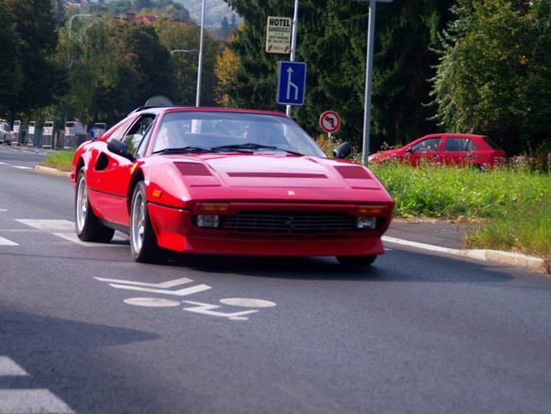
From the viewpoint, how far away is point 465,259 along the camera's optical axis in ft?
42.7

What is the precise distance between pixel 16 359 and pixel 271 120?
241 inches

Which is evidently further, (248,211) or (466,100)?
(466,100)

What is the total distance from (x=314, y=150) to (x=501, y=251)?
2459 millimetres

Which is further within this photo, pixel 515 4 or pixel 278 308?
pixel 515 4

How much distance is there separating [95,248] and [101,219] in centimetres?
36

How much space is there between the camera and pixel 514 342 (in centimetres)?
731

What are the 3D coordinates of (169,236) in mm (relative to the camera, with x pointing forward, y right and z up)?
(10320, -870, -246)

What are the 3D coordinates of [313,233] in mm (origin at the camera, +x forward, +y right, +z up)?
(10224, 311, -216)

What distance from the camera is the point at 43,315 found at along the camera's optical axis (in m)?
7.71

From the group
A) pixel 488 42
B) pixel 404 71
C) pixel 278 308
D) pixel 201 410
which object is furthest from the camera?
pixel 404 71

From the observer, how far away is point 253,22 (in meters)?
67.0

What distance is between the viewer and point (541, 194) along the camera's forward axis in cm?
1886

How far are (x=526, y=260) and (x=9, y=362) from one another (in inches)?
279

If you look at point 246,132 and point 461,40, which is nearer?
point 246,132

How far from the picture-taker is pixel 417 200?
63.4ft

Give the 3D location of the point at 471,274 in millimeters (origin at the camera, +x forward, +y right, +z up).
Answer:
(11205, 1761, -601)

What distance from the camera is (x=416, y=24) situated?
49.7 meters

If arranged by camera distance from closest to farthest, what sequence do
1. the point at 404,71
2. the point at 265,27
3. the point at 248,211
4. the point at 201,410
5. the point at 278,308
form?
the point at 201,410
the point at 278,308
the point at 248,211
the point at 404,71
the point at 265,27

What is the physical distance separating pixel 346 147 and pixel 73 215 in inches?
252

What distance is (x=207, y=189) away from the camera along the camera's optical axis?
10.1m

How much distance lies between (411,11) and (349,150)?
38763mm

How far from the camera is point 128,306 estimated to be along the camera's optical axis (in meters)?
8.26
